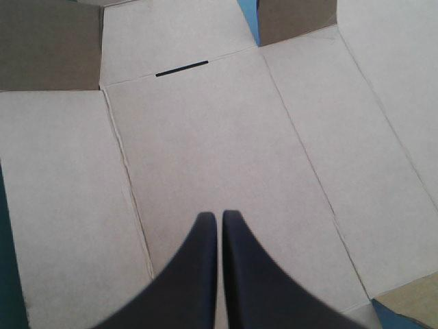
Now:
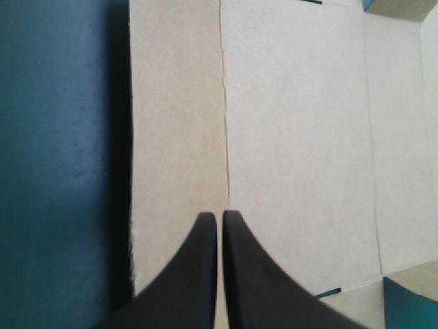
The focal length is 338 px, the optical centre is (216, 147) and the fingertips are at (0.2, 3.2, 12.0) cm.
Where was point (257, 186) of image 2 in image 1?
[178, 240]
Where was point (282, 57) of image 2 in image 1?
[178, 122]
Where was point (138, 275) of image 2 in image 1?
out of view
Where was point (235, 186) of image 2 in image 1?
[154, 247]
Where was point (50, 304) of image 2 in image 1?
out of view
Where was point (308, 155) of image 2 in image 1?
[231, 196]
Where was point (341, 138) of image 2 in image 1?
[267, 168]
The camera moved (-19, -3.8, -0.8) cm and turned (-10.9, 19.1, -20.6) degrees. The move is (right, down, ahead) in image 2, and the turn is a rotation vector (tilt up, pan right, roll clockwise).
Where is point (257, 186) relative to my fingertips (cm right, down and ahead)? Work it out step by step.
In image 1: (178, 240)
Lens distortion: small
Without the rotation = (178, 240) rotated by (10.9, -19.1, 20.6) degrees = (38, 139)
Shift in x = 38 − 257 = -219 px
Pixels from centre = 38 − 216 = -178 px
Depth = (focal length × move right − pixels from centre × move ahead) ÷ shift = (338 × (-19) − (-178) × (-0.8)) ÷ (-219) = (-6422 − 142.4) ÷ (-219) = -6564.4 ÷ (-219) = 30.0 cm
Right of the camera = (x − centre x) × depth ÷ focal length = (257 − 216) × 30.0 ÷ 338 = 3.6 cm
Down from the camera = (y − centre y) × depth ÷ focal length = (186 − 147) × 30.0 ÷ 338 = 3.5 cm
From the fingertips = (right, down, depth) − fingertips = (3.6, 3.5, 30.0) − (0.2, 3.2, 12.0) = (3.4, 0.3, 18.0) cm
Would closing now pinch that exact spot? no
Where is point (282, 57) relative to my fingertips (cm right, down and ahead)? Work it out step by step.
In image 1: (178, 122)
Lens distortion: small
Without the rotation = (178, 122) rotated by (10.9, -19.1, 20.6) degrees = (79, 15)
Shift in x = 79 − 282 = -203 px
Pixels from centre = 79 − 216 = -137 px
Depth = (focal length × move right − pixels from centre × move ahead) ÷ shift = (338 × (-19) − (-137) × (-0.8)) ÷ (-203) = (-6422 − 109.6) ÷ (-203) = -6531.6 ÷ (-203) = 32.2 cm
Right of the camera = (x − centre x) × depth ÷ focal length = (282 − 216) × 32.2 ÷ 338 = 6.3 cm
Down from the camera = (y − centre y) × depth ÷ focal length = (57 − 147) × 32.2 ÷ 338 = -8.6 cm
From the fingertips = (right, down, depth) − fingertips = (6.3, -8.6, 32.2) − (0.2, 3.2, 12.0) = (6.1, -11.8, 20.2) cm
Would closing now pinch that exact spot? no
